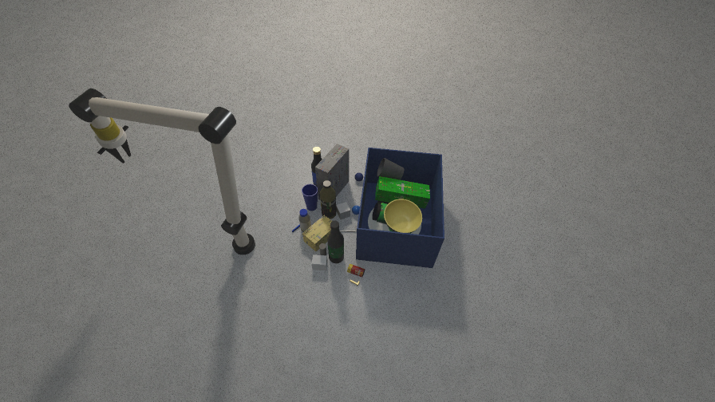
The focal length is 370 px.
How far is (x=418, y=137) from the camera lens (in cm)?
187.0

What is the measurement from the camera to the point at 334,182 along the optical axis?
1.540 metres

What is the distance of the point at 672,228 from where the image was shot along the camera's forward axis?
5.126 feet

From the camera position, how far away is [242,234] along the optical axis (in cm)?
136.9

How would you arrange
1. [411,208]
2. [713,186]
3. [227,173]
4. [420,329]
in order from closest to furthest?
[227,173]
[420,329]
[411,208]
[713,186]

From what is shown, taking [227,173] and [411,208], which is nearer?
[227,173]

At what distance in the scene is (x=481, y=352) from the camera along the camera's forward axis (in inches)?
48.83

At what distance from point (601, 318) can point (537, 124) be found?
1044 mm

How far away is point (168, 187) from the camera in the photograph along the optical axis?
5.395ft

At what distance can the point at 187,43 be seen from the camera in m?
2.355

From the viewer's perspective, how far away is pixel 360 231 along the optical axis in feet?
4.199

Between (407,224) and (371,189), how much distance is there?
34.1 cm

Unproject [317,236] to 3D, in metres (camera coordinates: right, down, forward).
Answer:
(-0.153, 0.138, 1.432)

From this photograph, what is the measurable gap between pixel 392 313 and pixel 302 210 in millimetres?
511

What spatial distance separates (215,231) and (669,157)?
2.167 meters

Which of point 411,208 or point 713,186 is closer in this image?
point 411,208

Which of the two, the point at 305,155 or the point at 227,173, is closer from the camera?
the point at 227,173

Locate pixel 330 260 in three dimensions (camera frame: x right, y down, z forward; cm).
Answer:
(-10.4, 23.0, 143.0)

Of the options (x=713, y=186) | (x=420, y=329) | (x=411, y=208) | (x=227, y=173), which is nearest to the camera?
(x=227, y=173)

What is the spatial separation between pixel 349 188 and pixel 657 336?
1.262m

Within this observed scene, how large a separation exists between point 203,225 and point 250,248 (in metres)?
0.256

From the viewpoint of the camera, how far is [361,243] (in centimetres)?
134.3

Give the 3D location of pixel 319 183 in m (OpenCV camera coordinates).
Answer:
(-0.157, -0.071, 1.524)
